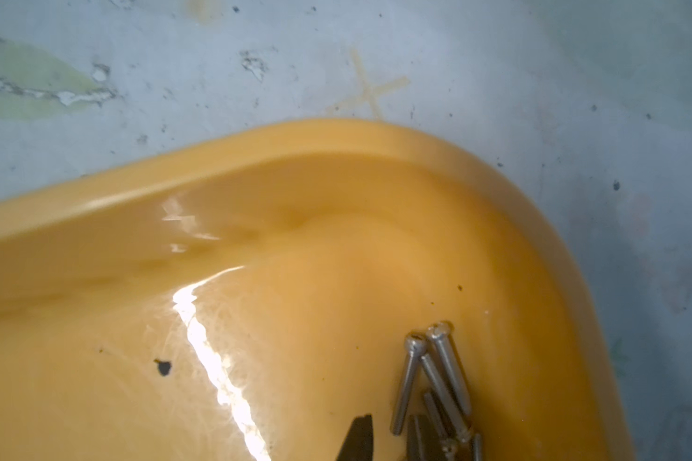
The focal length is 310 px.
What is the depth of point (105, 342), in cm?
11.0
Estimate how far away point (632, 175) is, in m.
0.132
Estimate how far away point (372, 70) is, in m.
0.120
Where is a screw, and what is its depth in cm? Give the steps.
Pixel: (416, 345)
Endpoints: (401, 431), (417, 334)
Apparent size = √((417 − 401)² + (431 − 334)²) = 98 px
True size ≈ 3.5 cm
Depth = focal length × true size ÷ apparent size = 310 × 3.5 ÷ 98 = 11.1 cm
